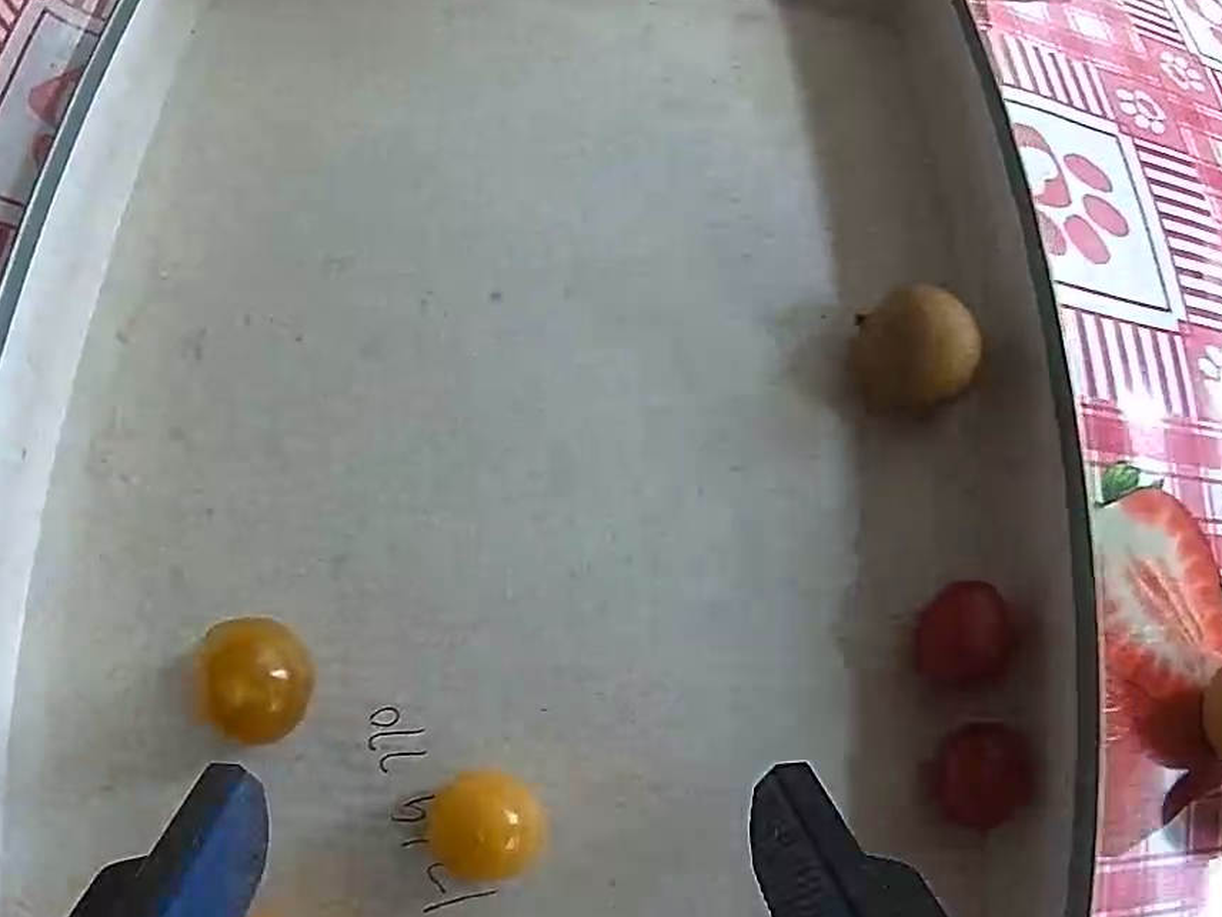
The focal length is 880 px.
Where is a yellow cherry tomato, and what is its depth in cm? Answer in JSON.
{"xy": [251, 677], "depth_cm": 14.3}
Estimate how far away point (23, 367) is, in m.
0.159
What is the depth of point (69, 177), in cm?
16.4
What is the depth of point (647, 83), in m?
0.195
